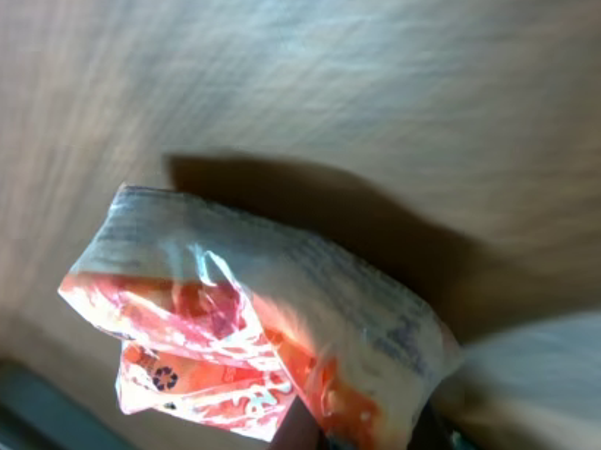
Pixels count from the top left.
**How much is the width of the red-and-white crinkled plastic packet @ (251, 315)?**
around 2.7 inches

